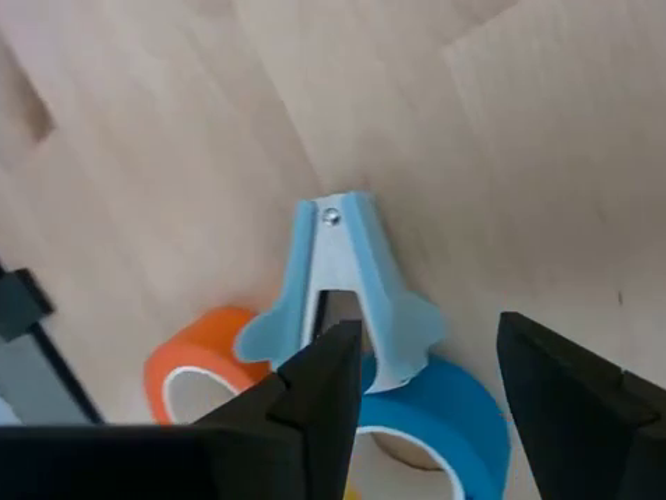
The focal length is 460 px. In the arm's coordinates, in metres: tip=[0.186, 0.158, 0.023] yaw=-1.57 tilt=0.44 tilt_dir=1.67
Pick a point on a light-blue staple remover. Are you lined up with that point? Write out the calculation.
Light-blue staple remover: at (342, 280)
Where the gripper would land: (459, 290)
Gap right in the image ≈ -0.027 m
Gap up in the image ≈ 0.005 m
Image right, in the arm's axes = (cos(yaw), sin(yaw)) = (cos(-1.57), sin(-1.57)) = (0.001, -1.000)
Image up, in the arm's axes = (-sin(yaw), cos(yaw)) = (1.000, 0.001)
Move = gap right × image right + gap up × image up = -0.027 × (0.001, -1.000) + 0.005 × (1.000, 0.001) = (0.005, 0.027) m
Target = tip + move = (0.186, 0.158) + (0.005, 0.027) = (0.191, 0.185) m
Distance to move = √(0.005² + 0.027²) = 0.027 m
Lined up (within 0.02 m)? 0.027 ≥ 0.02, so no
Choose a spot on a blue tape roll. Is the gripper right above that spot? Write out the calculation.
Blue tape roll: at (425, 418)
Where the gripper would land: (459, 290)
Gap right in the image ≈ 0.000 m
Gap up in the image ≈ -0.029 m
Image right, in the arm's axes = (cos(yaw), sin(yaw)) = (cos(-1.57), sin(-1.57)) = (0.001, -1.000)
Image up, in the arm's axes = (-sin(yaw), cos(yaw)) = (1.000, 0.001)
Move = gap right × image right + gap up × image up = 0.000 × (0.001, -1.000) + (-0.029) × (1.000, 0.001) = (-0.029, 0.000) m
Target = tip + move = (0.186, 0.158) + (-0.029, 0.000) = (0.157, 0.158) m
Distance to move = √((-0.029)² + 0.000²) = 0.029 m
Lined up (within 0.02 m)? 0.029 ≥ 0.02, so no
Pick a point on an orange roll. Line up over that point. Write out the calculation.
Orange roll: at (196, 377)
Where the gripper would land: (459, 290)
Gap right in the image ≈ -0.089 m
Gap up in the image ≈ -0.046 m
Image right, in the arm's axes = (cos(yaw), sin(yaw)) = (cos(-1.57), sin(-1.57)) = (0.001, -1.000)
Image up, in the arm's axes = (-sin(yaw), cos(yaw)) = (1.000, 0.001)
Move = gap right × image right + gap up × image up = -0.089 × (0.001, -1.000) + (-0.046) × (1.000, 0.001) = (-0.046, 0.089) m
Target = tip + move = (0.186, 0.158) + (-0.046, 0.089) = (0.140, 0.247) m
Distance to move = √((-0.046)² + 0.089²) = 0.100 m
Already lined up (within 0.02 m)? 0.100 ≥ 0.02, so no
